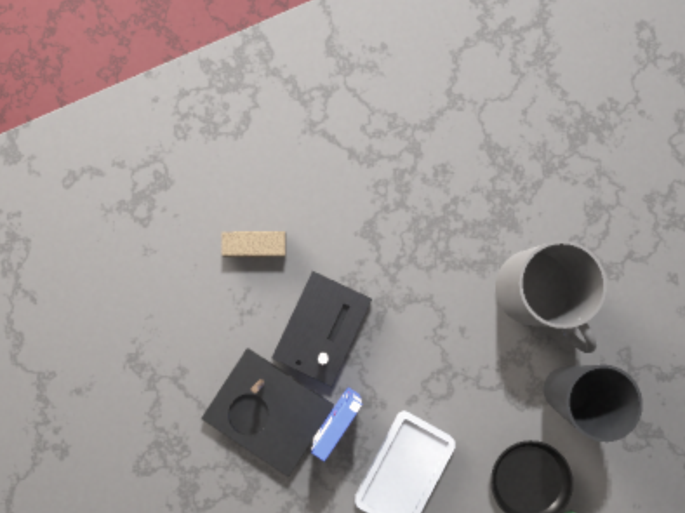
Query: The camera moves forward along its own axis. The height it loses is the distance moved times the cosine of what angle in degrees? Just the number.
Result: 4
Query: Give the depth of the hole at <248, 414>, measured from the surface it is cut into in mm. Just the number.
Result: 8
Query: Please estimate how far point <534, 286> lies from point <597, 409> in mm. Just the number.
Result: 142
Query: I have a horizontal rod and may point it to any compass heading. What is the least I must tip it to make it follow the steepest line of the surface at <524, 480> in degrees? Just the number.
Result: 0
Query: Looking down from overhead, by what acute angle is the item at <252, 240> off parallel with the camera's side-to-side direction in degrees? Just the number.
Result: 0
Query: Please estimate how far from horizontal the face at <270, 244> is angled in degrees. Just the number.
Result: 0
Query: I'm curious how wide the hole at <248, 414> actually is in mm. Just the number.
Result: 43
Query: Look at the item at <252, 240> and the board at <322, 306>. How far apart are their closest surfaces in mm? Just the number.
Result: 34
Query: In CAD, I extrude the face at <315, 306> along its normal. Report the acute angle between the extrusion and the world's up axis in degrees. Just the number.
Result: 0
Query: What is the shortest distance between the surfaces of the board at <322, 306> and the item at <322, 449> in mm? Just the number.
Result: 15
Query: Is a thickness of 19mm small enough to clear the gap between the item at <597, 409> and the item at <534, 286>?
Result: no
